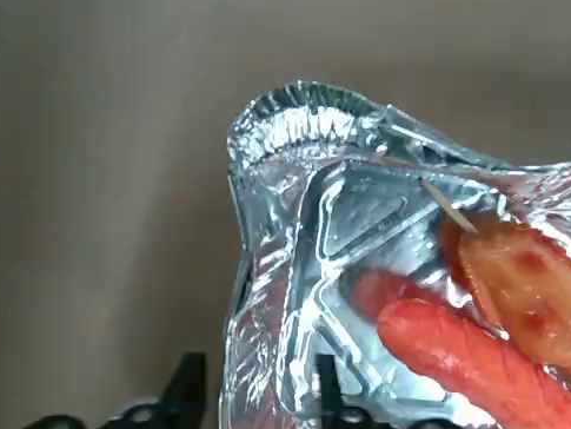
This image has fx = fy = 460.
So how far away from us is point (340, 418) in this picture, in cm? 10.5 cm
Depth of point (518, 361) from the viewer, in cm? 17.3 cm
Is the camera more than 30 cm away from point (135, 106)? No
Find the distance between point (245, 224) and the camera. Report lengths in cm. 14.4 cm
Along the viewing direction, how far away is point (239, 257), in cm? 18.4 cm
